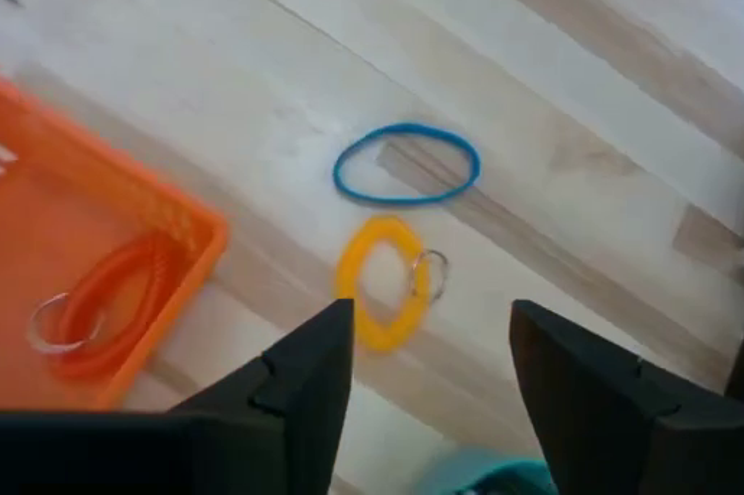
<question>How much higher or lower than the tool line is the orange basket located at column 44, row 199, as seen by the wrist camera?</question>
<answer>Up: 0.1 centimetres.</answer>
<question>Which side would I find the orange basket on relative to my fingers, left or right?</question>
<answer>Left.</answer>
